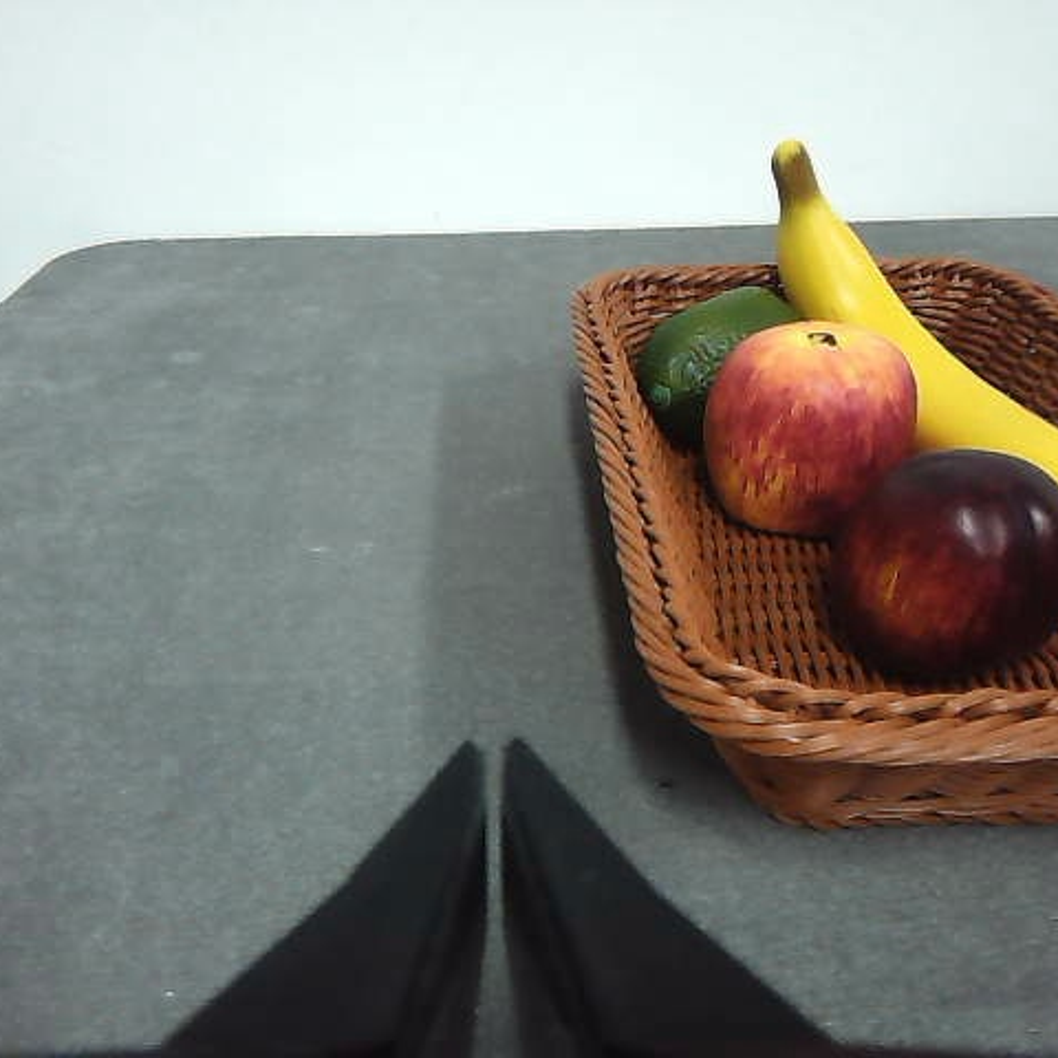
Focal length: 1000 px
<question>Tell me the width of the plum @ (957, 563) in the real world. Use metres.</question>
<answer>0.068 metres.</answer>
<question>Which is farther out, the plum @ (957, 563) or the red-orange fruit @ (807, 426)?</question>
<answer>The red-orange fruit.</answer>
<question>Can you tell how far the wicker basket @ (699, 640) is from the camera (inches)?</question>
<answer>9.0 inches.</answer>
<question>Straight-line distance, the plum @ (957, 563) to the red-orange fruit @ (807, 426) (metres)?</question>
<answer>0.075 metres.</answer>
